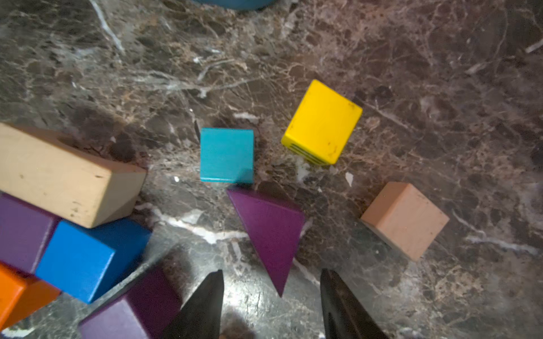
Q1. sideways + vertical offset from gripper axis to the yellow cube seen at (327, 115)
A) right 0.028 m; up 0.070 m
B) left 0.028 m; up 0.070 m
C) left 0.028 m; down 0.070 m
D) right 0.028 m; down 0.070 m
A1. A)

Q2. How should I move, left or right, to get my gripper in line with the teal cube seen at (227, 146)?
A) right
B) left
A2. B)

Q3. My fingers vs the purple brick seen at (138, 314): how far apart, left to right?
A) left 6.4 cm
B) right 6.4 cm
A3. A)

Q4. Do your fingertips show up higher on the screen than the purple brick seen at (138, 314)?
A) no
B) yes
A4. B)

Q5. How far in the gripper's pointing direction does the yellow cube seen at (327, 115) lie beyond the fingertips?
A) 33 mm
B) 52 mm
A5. A)

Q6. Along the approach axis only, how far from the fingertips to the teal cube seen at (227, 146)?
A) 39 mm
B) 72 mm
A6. A)

